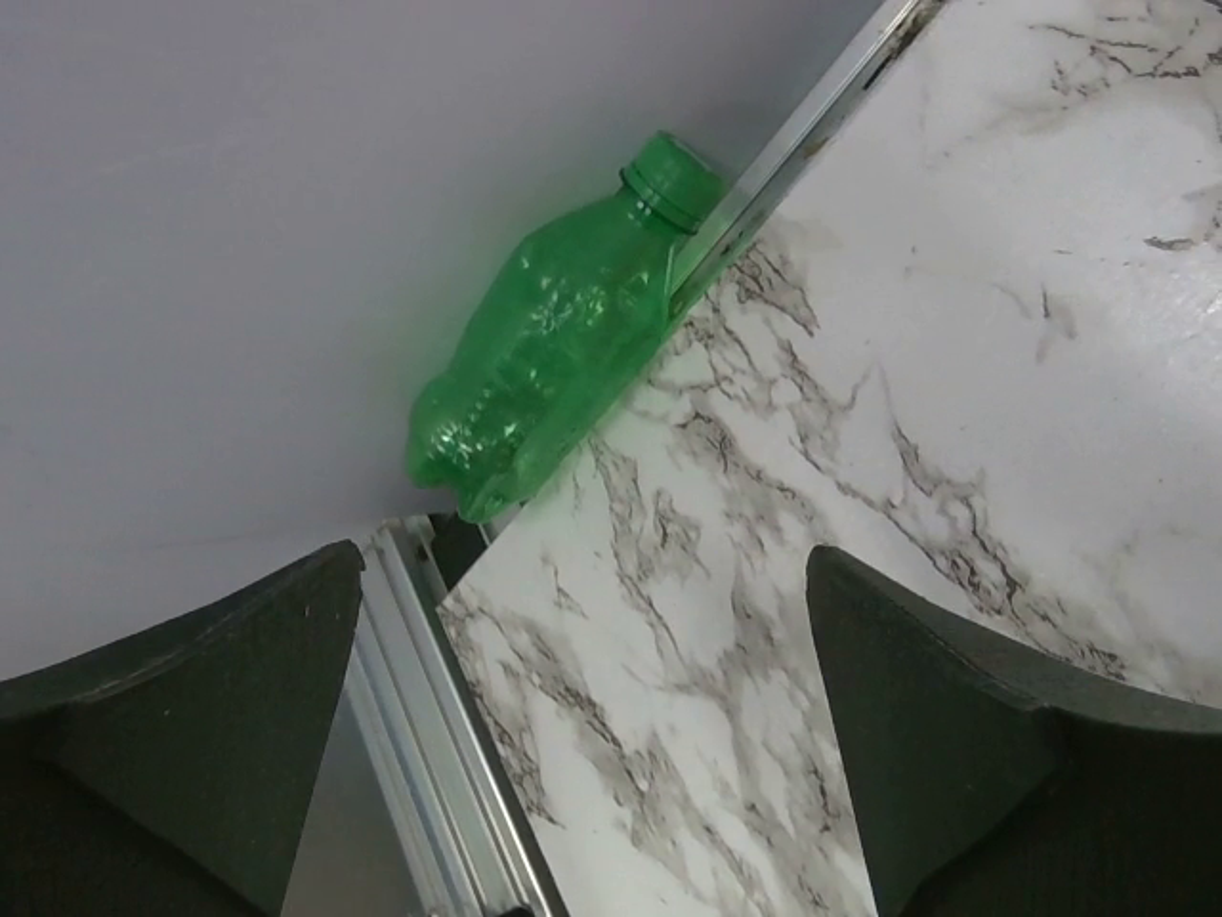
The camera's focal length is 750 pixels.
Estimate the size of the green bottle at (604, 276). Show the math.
Real span ≈ 15.3 cm
Edges: (438, 485), (698, 159)
Span in the image = √((698 − 438)² + (485 − 159)²) = 417 px
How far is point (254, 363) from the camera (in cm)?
25.7
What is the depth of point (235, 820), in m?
0.100
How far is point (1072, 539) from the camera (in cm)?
18.6
